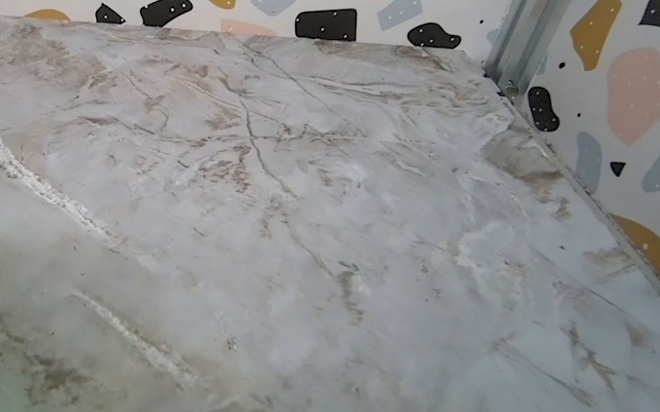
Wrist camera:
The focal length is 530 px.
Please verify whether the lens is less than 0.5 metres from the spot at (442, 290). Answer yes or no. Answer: yes
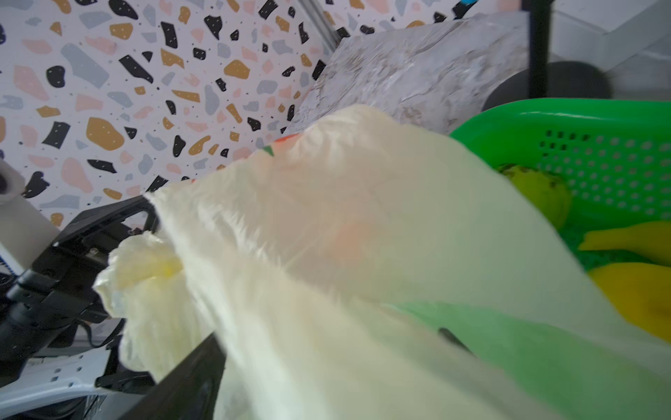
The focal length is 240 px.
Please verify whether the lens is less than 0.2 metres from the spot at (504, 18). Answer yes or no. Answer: no
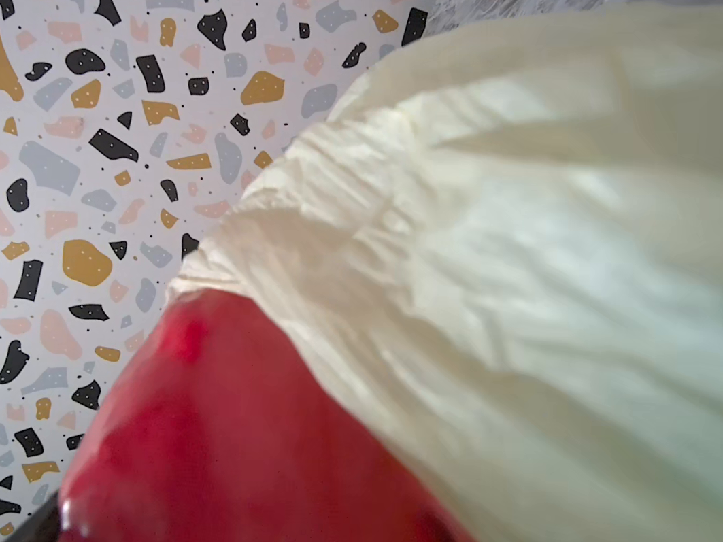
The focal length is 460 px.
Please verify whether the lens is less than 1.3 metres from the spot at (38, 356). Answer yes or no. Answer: yes
